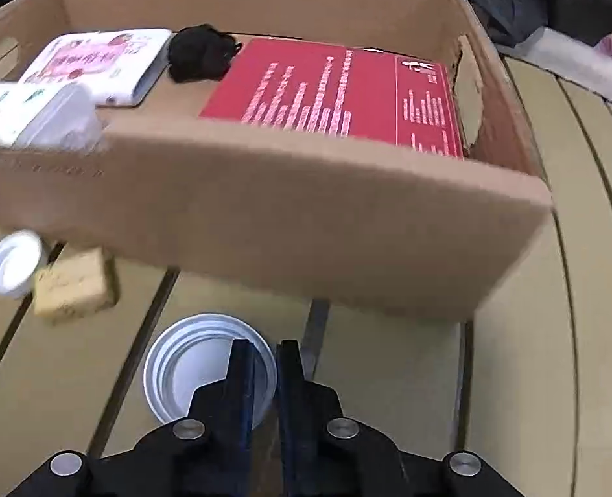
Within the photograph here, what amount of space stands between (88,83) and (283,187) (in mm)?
183

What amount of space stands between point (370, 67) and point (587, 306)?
0.154 m

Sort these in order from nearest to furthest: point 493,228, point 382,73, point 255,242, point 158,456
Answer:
1. point 158,456
2. point 493,228
3. point 255,242
4. point 382,73

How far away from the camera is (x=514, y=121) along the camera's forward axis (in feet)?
0.366

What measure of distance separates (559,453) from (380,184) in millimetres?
126

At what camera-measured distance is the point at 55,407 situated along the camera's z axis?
0.374 feet

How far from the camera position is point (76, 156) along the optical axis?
0.104m

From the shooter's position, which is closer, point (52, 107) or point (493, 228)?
point (493, 228)

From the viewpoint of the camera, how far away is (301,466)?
7.2 cm

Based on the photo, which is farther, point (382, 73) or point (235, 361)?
point (382, 73)

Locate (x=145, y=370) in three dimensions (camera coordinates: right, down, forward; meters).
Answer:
(-0.051, 0.040, 0.117)

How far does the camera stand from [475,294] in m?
0.125

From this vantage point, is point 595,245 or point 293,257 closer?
point 293,257

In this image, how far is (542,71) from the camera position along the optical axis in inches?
11.50

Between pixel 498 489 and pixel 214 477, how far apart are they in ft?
0.181

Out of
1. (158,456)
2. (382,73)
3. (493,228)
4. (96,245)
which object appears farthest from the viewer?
(382,73)

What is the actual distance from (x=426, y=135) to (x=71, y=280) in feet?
0.481

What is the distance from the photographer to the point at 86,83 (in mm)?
202

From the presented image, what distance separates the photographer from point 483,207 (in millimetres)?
93

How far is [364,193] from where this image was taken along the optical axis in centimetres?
9.7

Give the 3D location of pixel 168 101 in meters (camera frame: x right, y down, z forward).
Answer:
(-0.079, -0.086, 0.212)

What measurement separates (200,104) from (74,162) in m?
0.119

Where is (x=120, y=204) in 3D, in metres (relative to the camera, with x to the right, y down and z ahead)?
(-0.060, -0.014, 0.119)
